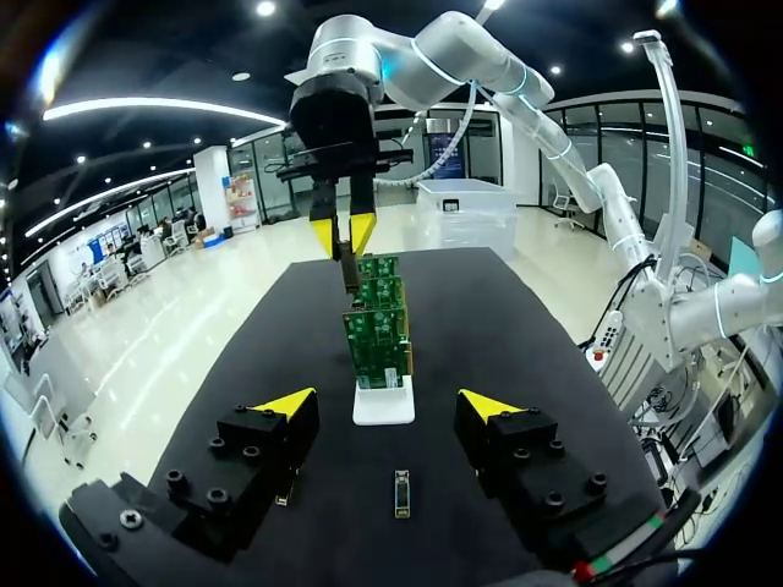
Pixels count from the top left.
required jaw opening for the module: 65 millimetres
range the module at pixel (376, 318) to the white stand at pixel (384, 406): 137 millimetres
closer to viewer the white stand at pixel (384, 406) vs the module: the module
